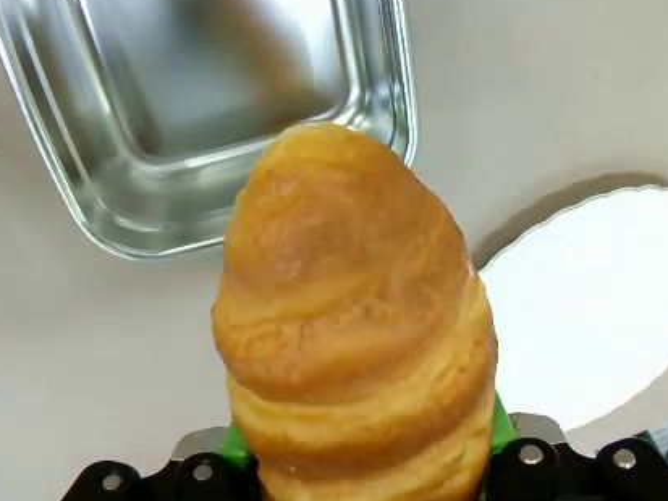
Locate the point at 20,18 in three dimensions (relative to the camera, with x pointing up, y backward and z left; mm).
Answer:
(76, -164, 104)

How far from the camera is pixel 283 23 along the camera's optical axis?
0.721 feet

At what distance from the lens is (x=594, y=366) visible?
1.273ft

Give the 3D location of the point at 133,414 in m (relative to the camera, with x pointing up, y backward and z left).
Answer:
(-0.104, -0.345, 0.126)

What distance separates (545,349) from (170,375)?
9.33 inches

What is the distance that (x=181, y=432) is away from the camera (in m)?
0.36

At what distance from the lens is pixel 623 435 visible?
48.7 cm

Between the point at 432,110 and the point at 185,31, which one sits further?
the point at 432,110

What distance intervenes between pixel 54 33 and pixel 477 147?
0.641ft

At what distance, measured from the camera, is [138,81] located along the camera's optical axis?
0.22 m

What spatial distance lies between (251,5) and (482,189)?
0.484 feet

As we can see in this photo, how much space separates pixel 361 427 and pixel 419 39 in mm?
189

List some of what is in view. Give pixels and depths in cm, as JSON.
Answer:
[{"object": "bread", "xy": [355, 351], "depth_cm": 9.0}]

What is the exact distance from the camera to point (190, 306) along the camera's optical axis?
0.987 feet

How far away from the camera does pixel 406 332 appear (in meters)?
0.09

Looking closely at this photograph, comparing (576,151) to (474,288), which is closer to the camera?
(474,288)

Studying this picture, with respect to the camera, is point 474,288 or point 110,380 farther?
point 110,380

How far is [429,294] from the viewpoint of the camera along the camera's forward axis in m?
0.09
